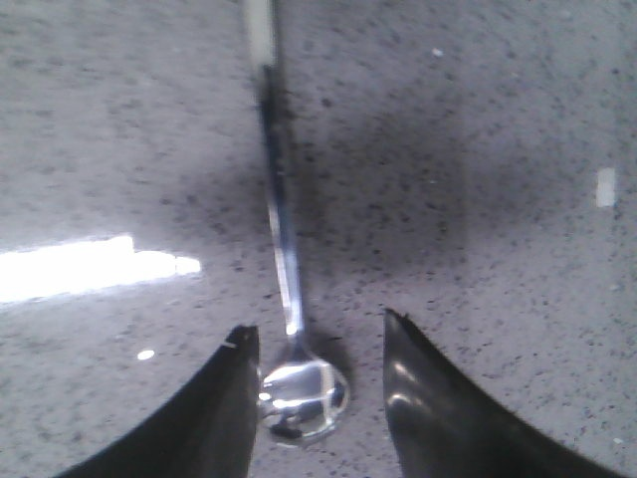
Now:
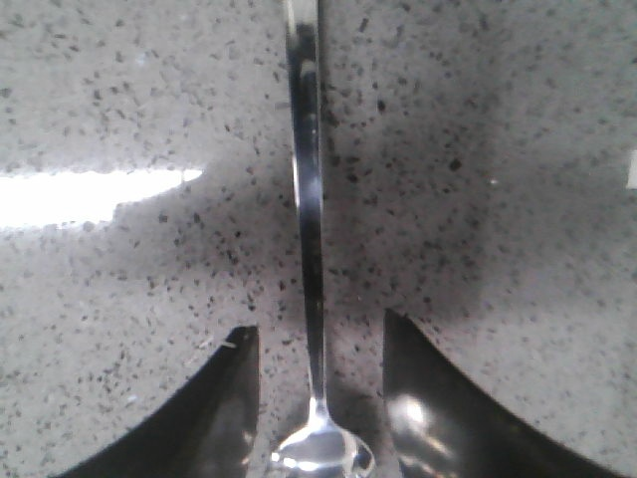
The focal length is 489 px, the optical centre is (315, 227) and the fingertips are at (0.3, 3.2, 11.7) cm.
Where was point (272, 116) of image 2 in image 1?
[245, 116]
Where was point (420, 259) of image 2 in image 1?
[367, 219]
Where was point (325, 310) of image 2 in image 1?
[296, 266]
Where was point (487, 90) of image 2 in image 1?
[404, 85]
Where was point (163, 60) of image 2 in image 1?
[163, 81]
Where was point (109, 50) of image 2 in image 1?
[123, 77]
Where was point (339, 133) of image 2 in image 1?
[296, 125]
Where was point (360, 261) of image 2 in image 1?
[320, 224]
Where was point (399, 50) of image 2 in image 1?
[335, 61]
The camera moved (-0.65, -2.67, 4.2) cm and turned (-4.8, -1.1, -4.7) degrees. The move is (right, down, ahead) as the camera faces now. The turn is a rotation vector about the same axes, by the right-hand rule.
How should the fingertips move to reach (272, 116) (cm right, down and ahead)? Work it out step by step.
Match in image 1: (245, 116)
Lens distortion: small
With the camera's turn undone = (245, 116) rotated by (4.8, 1.1, 4.7) degrees = (264, 67)
Shift in y = 67 - 116 = -49 px
Pixels from centre = 67 - 227 = -160 px
Depth = (focal length × move down - pixels from centre × move ahead) / shift = (489 × (-2.67) - (-160) × 4.2) / (-49) = (-1305.63 - (-672)) / (-49) = -633.63 / (-49) = 12.9 cm
Right of the camera = (x - centre x) × depth / focal length = (272 - 315) × 12.9 / 489 = -1.1 cm
Down from the camera = (y - centre y) × depth / focal length = (116 - 227) × 12.9 / 489 = -2.9 cm
From the fingertips = (right, down, depth) - fingertips = (-1.1, -2.9, 12.9) - (0.3, 3.2, 11.7) = (-1.4, -6.1, 1.2) cm
Would closing now pinch that exact spot? no
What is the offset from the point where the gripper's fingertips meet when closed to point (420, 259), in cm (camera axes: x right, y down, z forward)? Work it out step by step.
Match in image 1: (367, 219)
Lens distortion: small
With the camera's turn undone = (367, 219) rotated by (4.8, 1.1, 4.7) degrees = (379, 183)
Shift in y = 183 - 259 = -76 px
Pixels from centre = 183 - 227 = -44 px
Depth = (focal length × move down - pixels from centre × move ahead) / shift = (489 × (-2.67) - (-44) × 4.2) / (-76) = (-1305.63 - (-184.8)) / (-76) = -1120.83 / (-76) = 14.7 cm
Right of the camera = (x - centre x) × depth / focal length = (420 - 315) × 14.7 / 489 = 3.2 cm
Down from the camera = (y - centre y) × depth / focal length = (259 - 227) × 14.7 / 489 = 1.0 cm
From the fingertips = (right, down, depth) - fingertips = (3.2, 1.0, 14.7) - (0.3, 3.2, 11.7) = (2.9, -2.2, 3.0) cm
Would closing now pinch that exact spot? no
